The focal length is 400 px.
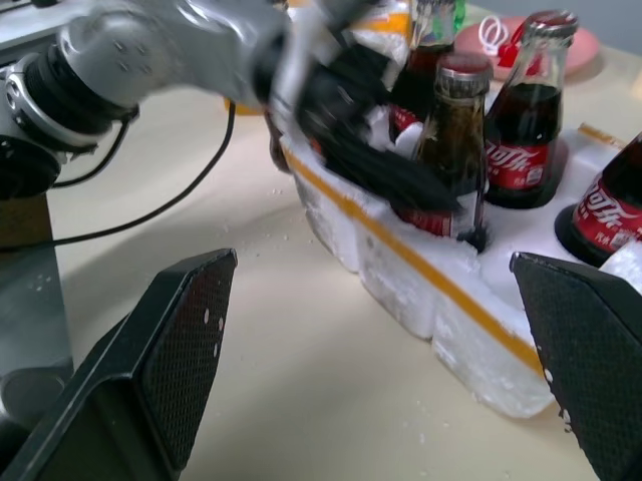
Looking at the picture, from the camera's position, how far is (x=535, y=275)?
92mm

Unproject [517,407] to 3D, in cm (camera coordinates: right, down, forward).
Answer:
(12.1, 10.1, 23.6)

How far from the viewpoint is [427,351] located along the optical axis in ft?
0.943

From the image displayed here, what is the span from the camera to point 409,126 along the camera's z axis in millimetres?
315

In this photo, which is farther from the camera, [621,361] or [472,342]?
[472,342]

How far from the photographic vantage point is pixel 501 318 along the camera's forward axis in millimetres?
193

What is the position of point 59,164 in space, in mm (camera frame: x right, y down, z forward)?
(-185, -54, 279)

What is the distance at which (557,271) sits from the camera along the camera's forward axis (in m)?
0.083

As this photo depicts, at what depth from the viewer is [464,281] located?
211 millimetres

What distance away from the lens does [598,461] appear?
2.70 inches

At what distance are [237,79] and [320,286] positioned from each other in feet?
0.592

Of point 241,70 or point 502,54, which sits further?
point 502,54

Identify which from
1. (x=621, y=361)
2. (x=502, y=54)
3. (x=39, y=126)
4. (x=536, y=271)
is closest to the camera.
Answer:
(x=621, y=361)

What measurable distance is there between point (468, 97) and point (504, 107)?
0.077 m

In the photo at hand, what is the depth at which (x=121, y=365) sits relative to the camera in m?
0.057

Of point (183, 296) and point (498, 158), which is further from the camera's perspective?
point (498, 158)

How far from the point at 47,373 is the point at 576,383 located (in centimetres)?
51.4

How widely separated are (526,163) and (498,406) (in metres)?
0.161

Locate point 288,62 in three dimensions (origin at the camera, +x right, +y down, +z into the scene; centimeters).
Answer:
(-1.4, -8.8, 19.5)

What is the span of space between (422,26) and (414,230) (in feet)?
0.516

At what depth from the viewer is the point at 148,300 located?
0.069 metres

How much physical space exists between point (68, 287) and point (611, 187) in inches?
16.96

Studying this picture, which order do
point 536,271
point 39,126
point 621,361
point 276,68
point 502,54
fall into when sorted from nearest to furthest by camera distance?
point 621,361, point 536,271, point 276,68, point 39,126, point 502,54
